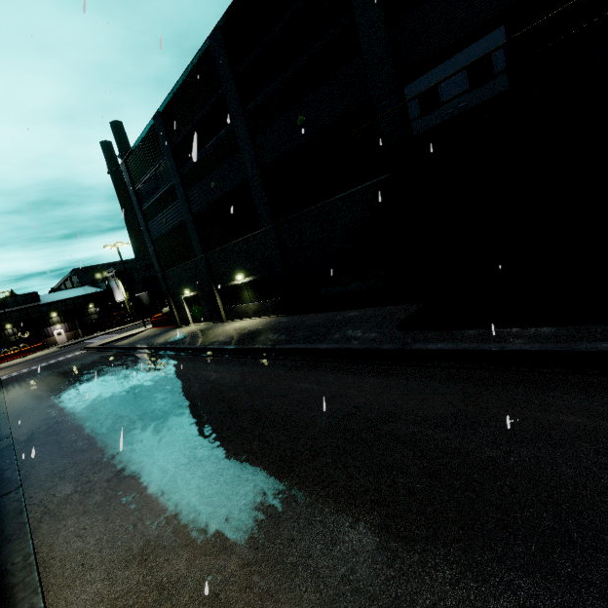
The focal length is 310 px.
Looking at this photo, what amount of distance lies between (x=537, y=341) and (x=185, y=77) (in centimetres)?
2217

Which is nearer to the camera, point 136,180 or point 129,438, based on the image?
point 129,438

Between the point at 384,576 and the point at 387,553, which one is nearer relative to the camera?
the point at 384,576

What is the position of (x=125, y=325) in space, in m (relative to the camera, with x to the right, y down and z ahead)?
(-31.72, 4.00, 55.51)

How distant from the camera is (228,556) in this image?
344cm

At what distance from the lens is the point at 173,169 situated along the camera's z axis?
2197 centimetres

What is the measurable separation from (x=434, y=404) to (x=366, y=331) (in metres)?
5.73

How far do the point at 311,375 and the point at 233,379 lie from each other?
9.26ft

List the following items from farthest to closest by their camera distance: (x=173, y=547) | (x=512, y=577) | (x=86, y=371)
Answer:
(x=86, y=371) → (x=173, y=547) → (x=512, y=577)

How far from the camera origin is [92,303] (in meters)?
61.3

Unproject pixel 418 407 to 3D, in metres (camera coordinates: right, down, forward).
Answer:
(1.97, 1.79, 5.32)

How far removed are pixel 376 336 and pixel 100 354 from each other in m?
24.6

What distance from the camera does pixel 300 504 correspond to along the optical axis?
3.91 meters

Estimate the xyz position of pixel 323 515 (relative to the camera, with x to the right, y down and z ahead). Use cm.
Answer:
(24, 249, 363)

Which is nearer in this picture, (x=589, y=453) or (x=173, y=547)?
(x=589, y=453)

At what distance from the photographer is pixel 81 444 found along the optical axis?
25.5ft

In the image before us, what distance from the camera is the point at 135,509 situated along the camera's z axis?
15.4 feet

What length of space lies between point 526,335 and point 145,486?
8504 mm

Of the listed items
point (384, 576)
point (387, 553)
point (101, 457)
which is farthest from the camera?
point (101, 457)

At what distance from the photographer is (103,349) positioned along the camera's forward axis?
92.2ft

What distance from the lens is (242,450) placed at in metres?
5.50

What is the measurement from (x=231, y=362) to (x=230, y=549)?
8344 mm

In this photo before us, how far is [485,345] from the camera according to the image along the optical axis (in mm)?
6368
